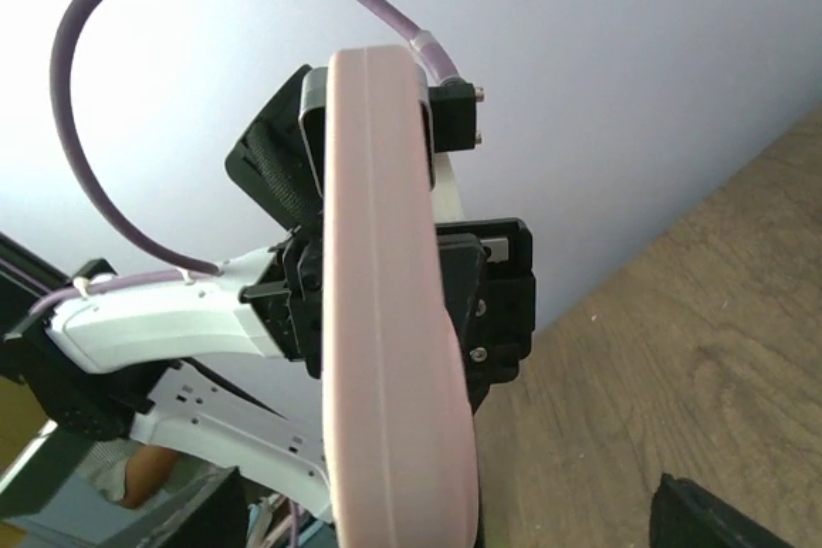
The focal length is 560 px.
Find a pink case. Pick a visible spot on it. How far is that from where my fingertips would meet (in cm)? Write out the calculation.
Where the fingertips would meet: at (460, 510), depth: about 9.5 cm
Pink case: at (399, 420), depth: about 6.2 cm
Ahead = object depth - fingertip depth = 6.2 - 9.5 = -3.3 cm
Right of the fingertips: about -0.7 cm
Down from the fingertips: about -2.2 cm
Straight-line distance = sqrt(ahead^2 + right^2 + down^2) = sqrt((-3.3)^2 + (-0.7)^2 + (-2.2)^2) = 4.0 cm
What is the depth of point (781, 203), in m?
0.550
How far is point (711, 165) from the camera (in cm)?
70.0
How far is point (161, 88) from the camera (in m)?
0.622
